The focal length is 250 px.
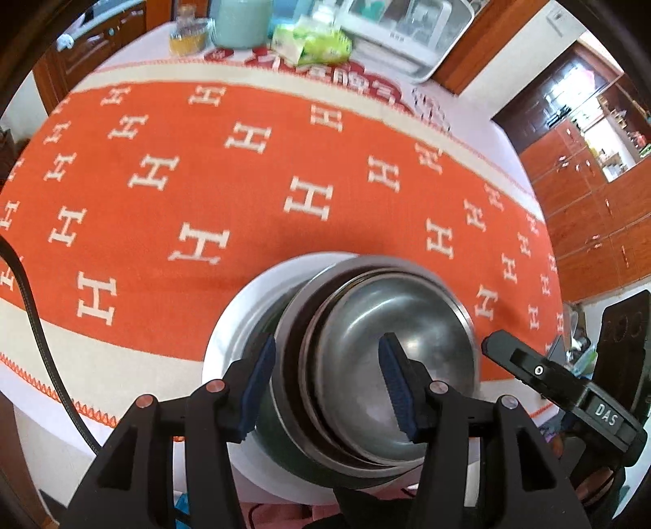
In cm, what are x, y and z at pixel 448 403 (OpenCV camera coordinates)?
(4.1, 4.2, 6.6)

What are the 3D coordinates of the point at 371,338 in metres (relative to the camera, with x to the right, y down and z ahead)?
(0.026, 0.034, 0.133)

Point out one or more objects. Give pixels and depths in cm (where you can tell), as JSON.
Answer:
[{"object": "green packet", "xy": [311, 44]}, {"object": "white tray", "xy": [399, 39]}, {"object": "shiny steel bowl", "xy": [407, 321], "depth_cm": 14.4}, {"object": "broad steel plate", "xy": [293, 325], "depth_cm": 12.9}, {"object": "wide white round plate", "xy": [240, 325], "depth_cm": 17.7}, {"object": "pale green cup", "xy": [240, 20]}]

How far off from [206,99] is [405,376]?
372 mm

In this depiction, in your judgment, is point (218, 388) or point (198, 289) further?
point (198, 289)

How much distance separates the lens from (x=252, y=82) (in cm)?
28.3

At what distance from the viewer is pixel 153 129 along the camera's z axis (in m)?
0.214

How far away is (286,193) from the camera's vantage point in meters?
0.243

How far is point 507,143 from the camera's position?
1.848ft

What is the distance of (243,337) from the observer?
175 millimetres

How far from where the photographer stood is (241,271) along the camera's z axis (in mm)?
207

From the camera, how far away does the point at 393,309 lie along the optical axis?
14.1 cm

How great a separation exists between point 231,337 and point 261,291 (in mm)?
42

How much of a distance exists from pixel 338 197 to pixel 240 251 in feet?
0.393

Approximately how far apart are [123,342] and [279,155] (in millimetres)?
246

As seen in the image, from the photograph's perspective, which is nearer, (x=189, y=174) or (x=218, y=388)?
(x=218, y=388)

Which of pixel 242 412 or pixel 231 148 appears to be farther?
pixel 231 148

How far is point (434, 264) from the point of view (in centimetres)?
27.8
